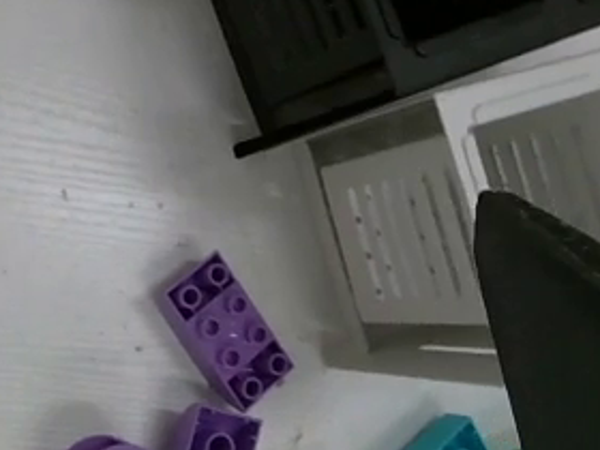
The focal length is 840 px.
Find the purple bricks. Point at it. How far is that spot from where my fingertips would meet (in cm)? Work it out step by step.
Where the fingertips would meet: at (219, 210), depth ≈ 14.9 cm
Purple bricks: at (223, 328), depth ≈ 35.9 cm
Forward = object depth - fingertip depth = 35.9 - 14.9 = 21.0 cm
Right of the fingertips ≈ -0.6 cm
Down from the fingertips ≈ 7.4 cm
Straight-line distance = √(forward² + right² + down²) = √(21.0² + (-0.6)² + 7.4²) = 22.3 cm
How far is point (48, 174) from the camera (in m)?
0.36
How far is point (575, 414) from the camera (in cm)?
10.4
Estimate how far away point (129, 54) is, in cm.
38.8
